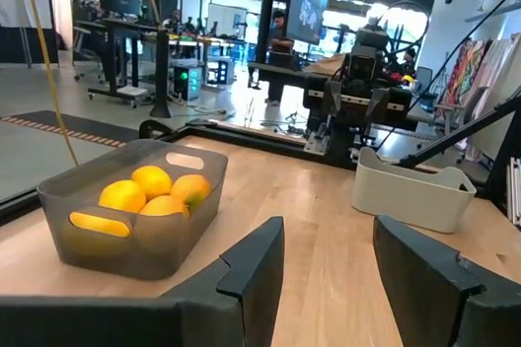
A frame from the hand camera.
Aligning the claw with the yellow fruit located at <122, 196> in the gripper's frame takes 21.1 cm left and 8.5 cm down.
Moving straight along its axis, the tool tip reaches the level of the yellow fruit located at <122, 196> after 23.5 cm.
